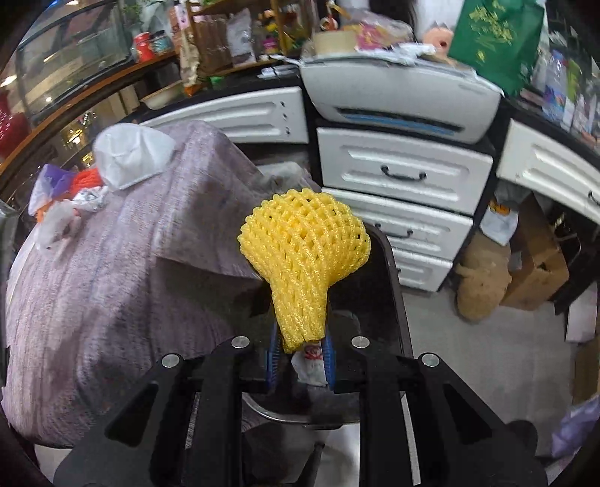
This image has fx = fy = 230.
(1) which is nearer, the spot at pixel (149, 289) or the spot at pixel (278, 226)
Solution: the spot at pixel (278, 226)
(2) Estimate depth: the spot at pixel (178, 116). Roughly is fine.
Solution: 61 centimetres
(3) Locate the printer with one point.
Solution: (397, 93)
